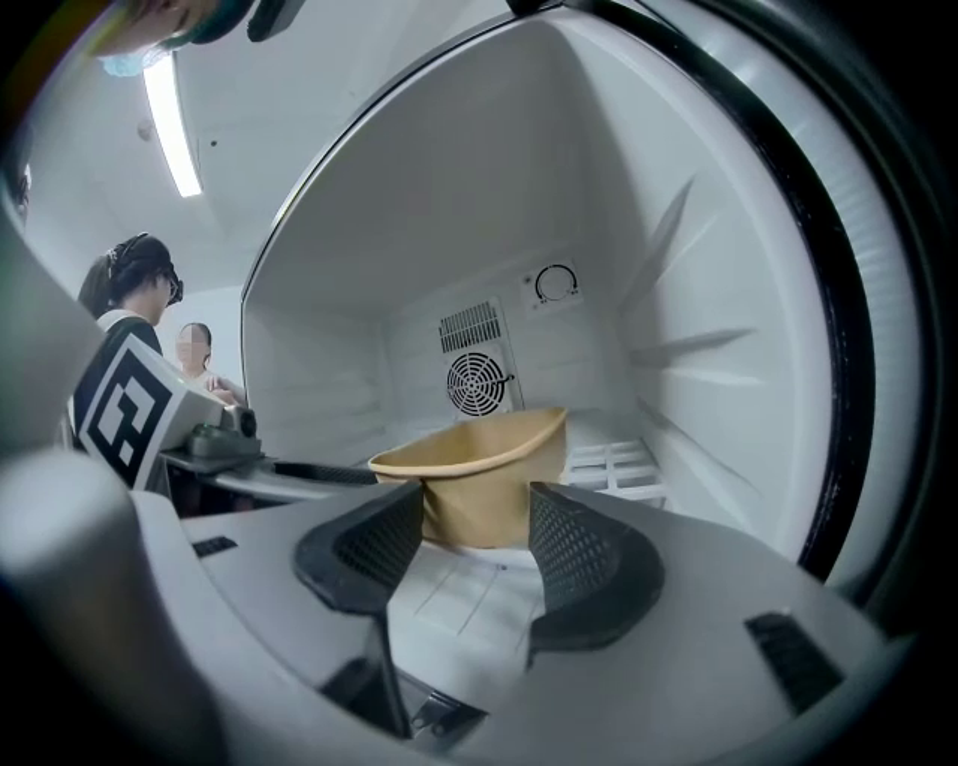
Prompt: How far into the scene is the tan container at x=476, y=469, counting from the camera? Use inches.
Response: 3.7

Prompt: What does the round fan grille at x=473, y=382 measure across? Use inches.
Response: 3.2

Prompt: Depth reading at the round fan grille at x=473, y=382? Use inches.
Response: 10.8

